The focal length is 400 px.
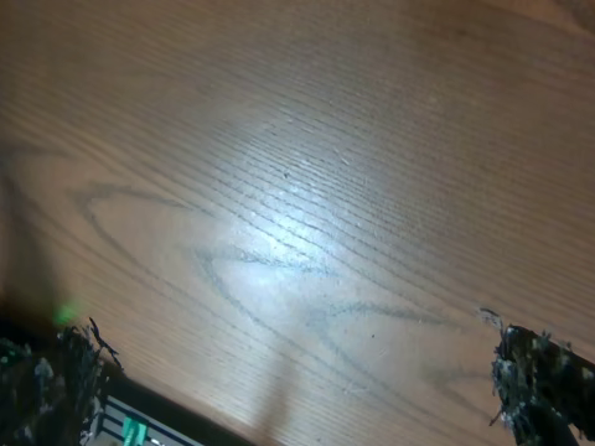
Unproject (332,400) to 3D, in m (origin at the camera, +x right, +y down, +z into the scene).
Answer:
(0.028, 0.143, 0.325)

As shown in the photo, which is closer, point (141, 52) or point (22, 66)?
point (141, 52)

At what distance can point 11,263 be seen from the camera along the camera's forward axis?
362 millimetres

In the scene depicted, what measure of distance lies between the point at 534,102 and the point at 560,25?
0.037 meters

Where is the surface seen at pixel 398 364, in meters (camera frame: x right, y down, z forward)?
(0.074, 0.104, 0.296)

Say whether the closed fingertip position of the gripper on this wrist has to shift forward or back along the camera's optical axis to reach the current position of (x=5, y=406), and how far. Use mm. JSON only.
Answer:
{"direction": "back", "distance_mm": 30}

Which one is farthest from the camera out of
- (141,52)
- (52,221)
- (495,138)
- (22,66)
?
(52,221)

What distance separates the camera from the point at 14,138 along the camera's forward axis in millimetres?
309

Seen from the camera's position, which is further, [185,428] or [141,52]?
[185,428]

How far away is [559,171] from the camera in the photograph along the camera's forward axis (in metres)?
0.224

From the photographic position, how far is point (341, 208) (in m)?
0.263

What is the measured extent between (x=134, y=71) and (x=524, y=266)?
0.279m

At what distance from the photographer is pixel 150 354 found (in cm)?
35.9

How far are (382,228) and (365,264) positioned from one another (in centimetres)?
2.9

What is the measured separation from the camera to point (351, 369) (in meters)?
0.309

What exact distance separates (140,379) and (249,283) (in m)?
0.169

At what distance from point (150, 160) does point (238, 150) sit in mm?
69

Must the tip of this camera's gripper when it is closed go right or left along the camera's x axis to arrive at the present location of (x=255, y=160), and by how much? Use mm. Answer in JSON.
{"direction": "left", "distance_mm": 25}

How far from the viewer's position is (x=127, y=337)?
0.359 meters

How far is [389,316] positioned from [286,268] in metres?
0.080

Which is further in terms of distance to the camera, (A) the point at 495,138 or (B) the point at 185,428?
(B) the point at 185,428

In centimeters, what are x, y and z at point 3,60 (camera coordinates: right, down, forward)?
(-21.6, -11.9, 28.5)

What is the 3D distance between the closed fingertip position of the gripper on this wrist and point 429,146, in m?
0.180

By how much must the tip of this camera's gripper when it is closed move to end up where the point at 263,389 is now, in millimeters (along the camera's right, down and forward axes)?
(-26, 107, 245)

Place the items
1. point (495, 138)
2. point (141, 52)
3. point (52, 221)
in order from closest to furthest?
point (495, 138) < point (141, 52) < point (52, 221)

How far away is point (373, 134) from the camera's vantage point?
0.241 m

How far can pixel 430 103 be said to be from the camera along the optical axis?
22.7cm
